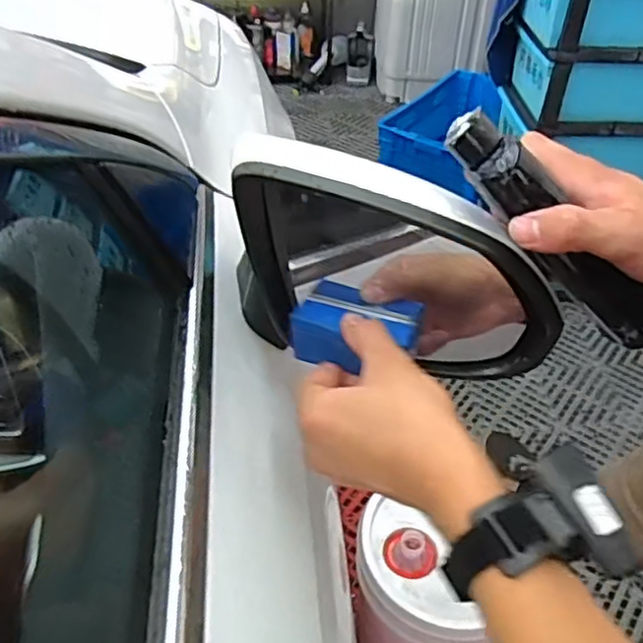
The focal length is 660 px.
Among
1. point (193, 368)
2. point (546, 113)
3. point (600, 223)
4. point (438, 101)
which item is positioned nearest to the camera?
point (600, 223)

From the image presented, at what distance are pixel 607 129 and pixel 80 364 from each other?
153.8 centimetres

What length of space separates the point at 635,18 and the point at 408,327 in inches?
54.70

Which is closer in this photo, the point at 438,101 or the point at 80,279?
the point at 80,279

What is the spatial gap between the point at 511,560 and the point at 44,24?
149.3 centimetres

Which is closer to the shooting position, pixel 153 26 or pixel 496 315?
pixel 496 315

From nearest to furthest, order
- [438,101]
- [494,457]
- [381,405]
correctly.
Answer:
[381,405] → [494,457] → [438,101]

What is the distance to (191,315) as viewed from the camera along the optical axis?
0.48 meters

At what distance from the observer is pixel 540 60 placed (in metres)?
1.59

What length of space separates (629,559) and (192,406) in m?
0.26

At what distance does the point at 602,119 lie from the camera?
1.62 m

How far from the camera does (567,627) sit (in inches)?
11.53

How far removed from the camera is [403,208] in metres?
0.38

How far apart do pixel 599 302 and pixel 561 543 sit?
13.7 centimetres

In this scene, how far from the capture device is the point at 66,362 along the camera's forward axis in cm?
48.2

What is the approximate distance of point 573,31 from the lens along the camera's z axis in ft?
4.80

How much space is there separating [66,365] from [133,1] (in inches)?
46.18

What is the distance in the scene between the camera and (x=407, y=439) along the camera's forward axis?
350 mm

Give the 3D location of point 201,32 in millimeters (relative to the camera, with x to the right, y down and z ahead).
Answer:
(-253, -611, 1420)

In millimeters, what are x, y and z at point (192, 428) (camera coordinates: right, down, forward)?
(-78, 65, 405)

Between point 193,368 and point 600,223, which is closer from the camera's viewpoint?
point 600,223

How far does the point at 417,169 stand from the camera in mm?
2105

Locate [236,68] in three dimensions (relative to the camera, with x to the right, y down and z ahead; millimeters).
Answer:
(-187, -563, 1487)
